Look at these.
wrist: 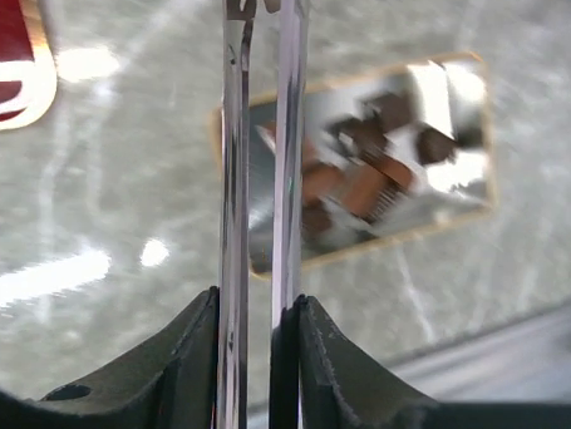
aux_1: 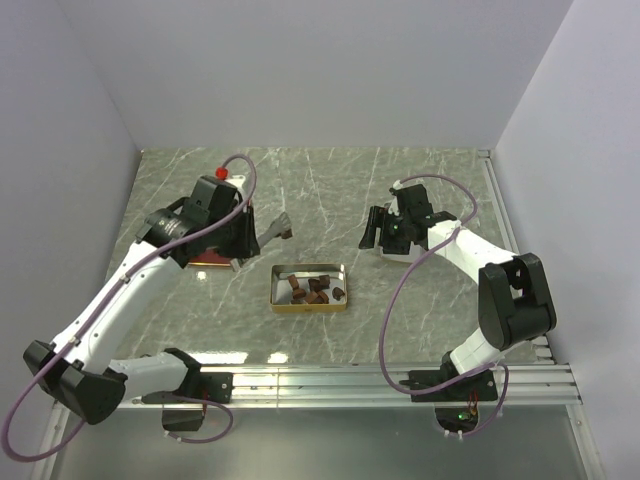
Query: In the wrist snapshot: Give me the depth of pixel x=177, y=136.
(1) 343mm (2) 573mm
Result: 1
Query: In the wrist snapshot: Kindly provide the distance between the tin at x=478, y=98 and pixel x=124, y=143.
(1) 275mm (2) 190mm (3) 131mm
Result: 1
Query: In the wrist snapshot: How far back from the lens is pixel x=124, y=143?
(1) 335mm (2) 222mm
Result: 1
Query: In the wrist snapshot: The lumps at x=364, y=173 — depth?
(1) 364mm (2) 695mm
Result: 1
